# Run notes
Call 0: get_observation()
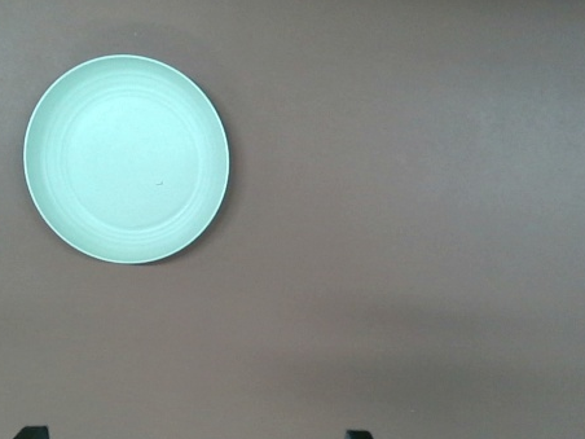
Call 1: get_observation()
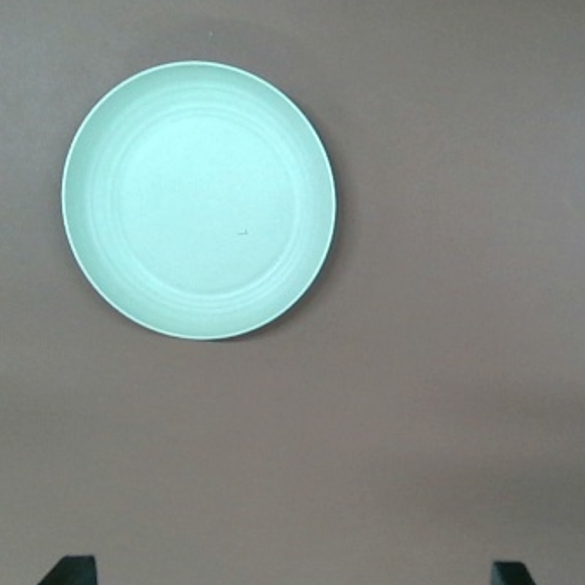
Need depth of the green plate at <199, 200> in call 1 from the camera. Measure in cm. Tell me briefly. 56.5 cm or so.
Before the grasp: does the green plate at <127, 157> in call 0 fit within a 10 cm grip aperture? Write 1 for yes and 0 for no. 0
